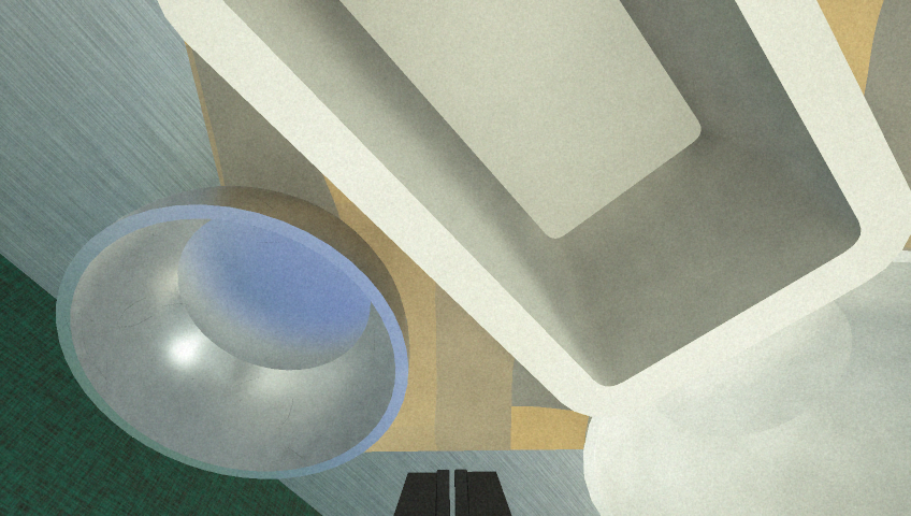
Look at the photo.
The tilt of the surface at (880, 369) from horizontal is 35 deg.
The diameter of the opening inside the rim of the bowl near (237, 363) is 3.1 inches.
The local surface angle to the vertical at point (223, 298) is 90 deg.
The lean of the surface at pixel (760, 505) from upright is 38 deg.
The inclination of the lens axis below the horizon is 61 deg.
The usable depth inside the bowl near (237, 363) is 1.2 inches.
